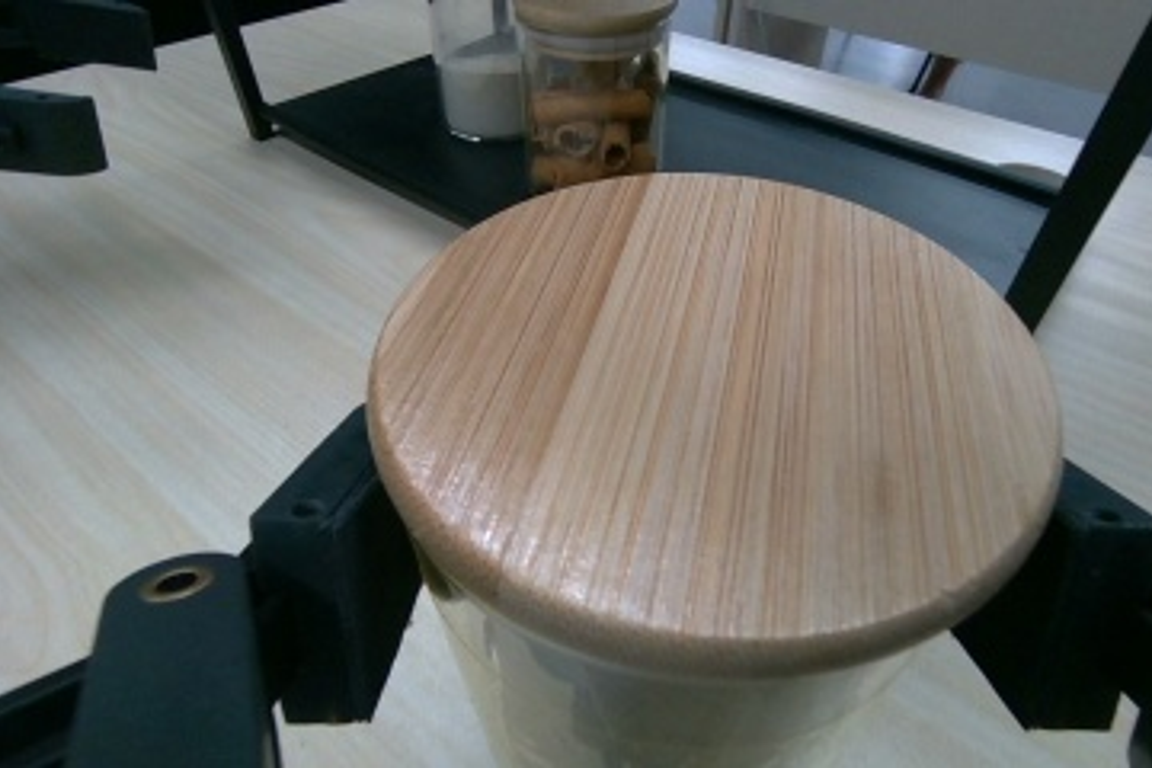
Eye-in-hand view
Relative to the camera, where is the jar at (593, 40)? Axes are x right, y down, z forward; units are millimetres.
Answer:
(-3, -147, 296)
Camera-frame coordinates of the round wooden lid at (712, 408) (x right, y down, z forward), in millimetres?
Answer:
(11, 2, 69)
